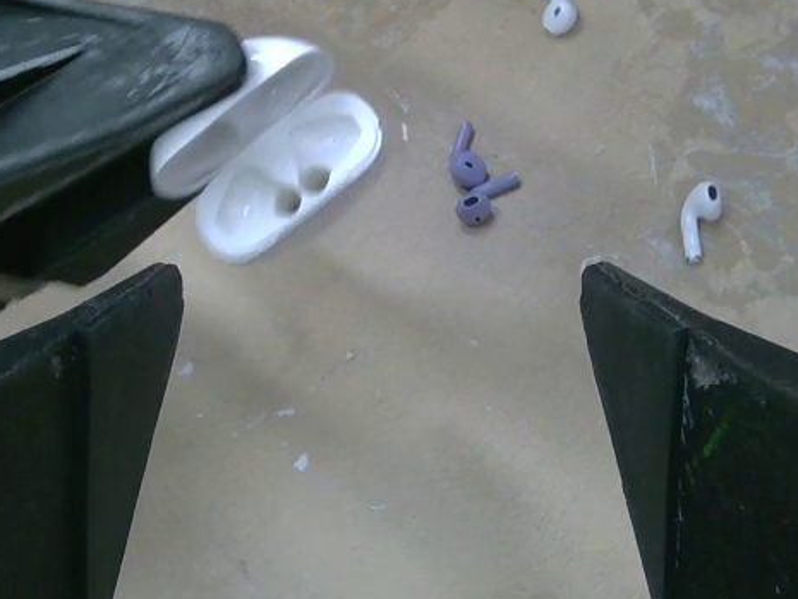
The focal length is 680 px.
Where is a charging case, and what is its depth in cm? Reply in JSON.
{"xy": [277, 146], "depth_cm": 15.1}
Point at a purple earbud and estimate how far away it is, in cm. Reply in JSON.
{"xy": [467, 163], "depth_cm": 30.4}
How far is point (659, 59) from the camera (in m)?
0.309
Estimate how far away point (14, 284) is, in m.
0.164
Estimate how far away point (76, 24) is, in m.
0.141
